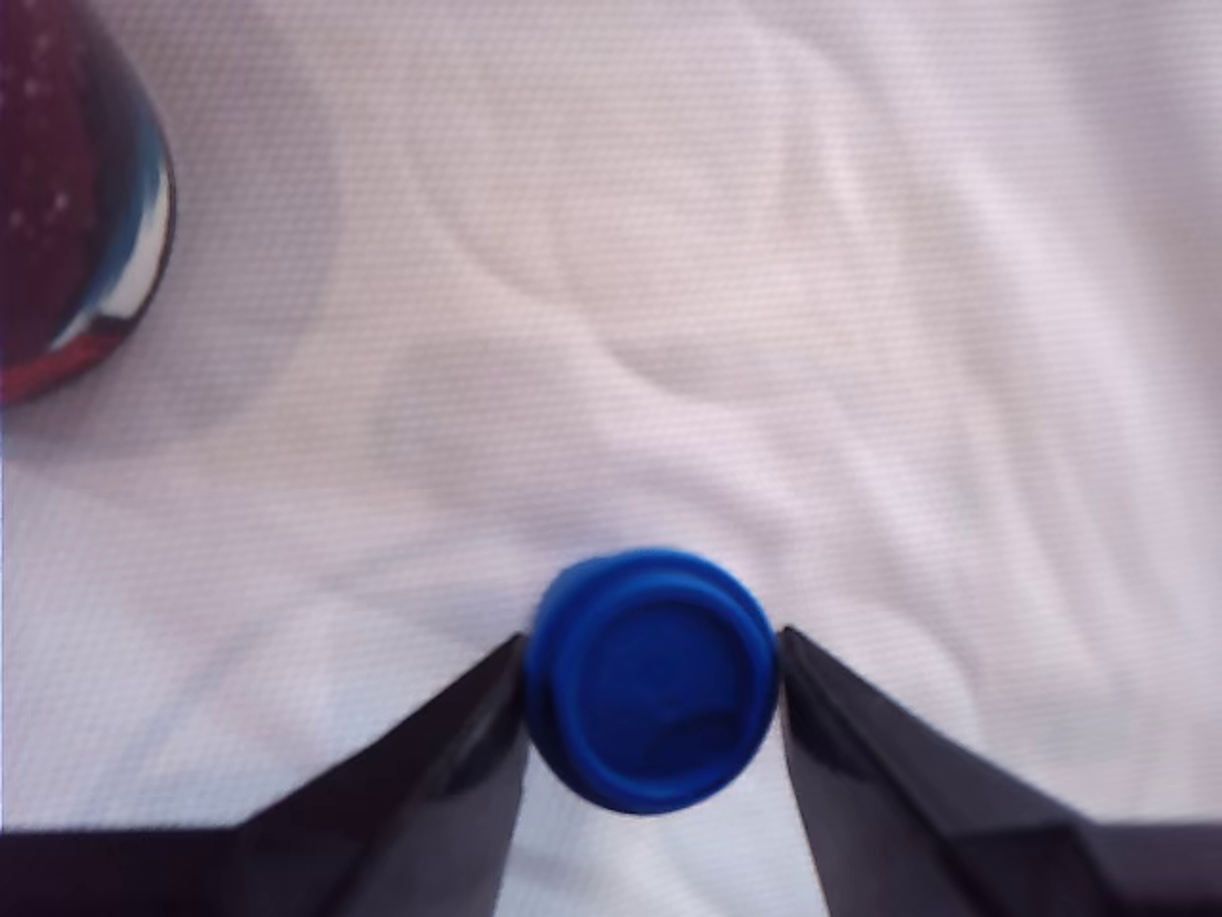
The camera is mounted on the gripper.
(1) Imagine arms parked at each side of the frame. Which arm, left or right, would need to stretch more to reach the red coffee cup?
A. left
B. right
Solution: B
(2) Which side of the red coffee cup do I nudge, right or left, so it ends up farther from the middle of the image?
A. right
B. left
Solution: A
